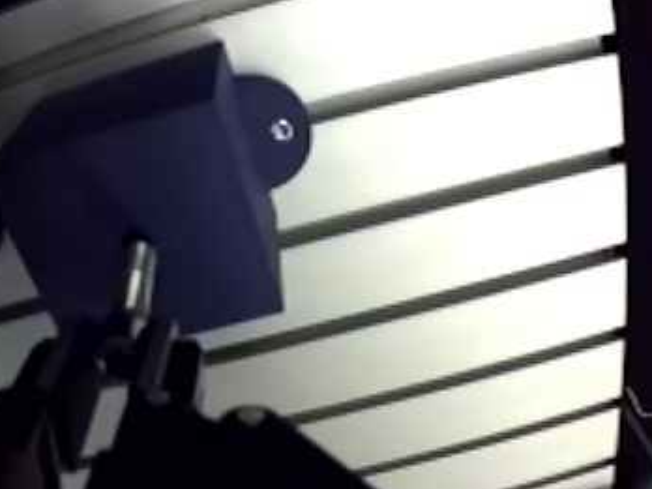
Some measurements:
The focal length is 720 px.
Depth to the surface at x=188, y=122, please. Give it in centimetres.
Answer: Close to 19.6 cm.
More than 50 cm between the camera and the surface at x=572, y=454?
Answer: no
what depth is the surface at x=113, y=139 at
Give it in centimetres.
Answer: Estimated at 19.5 cm.
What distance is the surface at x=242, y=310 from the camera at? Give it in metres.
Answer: Depth: 0.228 m.
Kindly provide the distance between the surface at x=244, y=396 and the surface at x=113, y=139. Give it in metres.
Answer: Roughly 0.175 m in a straight line.
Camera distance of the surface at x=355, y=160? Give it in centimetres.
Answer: About 28.3 cm from the camera.
